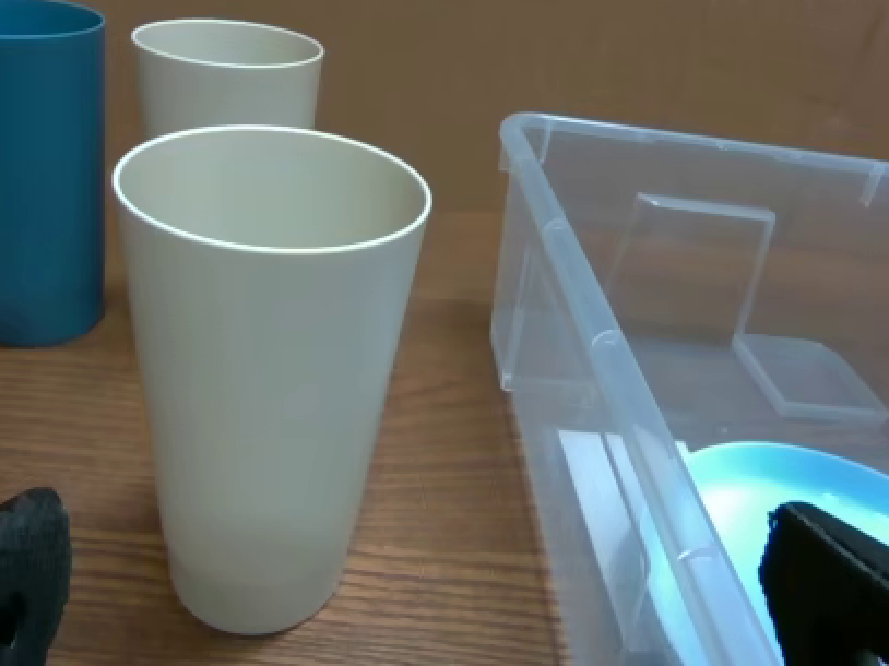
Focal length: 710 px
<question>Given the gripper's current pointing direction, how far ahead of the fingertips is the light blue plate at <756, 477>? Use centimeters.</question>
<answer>18.2 cm</answer>
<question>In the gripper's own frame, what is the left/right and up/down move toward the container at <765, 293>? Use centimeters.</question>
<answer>Right by 22.9 cm, down by 14.6 cm</answer>
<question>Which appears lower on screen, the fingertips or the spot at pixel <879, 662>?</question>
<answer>The spot at pixel <879, 662></answer>
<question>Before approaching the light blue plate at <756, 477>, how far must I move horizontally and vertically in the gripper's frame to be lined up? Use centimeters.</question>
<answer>Right by 15.5 cm, down by 15.5 cm</answer>
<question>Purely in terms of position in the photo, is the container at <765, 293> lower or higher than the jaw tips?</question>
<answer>Higher</answer>
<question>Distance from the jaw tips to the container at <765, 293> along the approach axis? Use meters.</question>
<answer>0.348 m</answer>
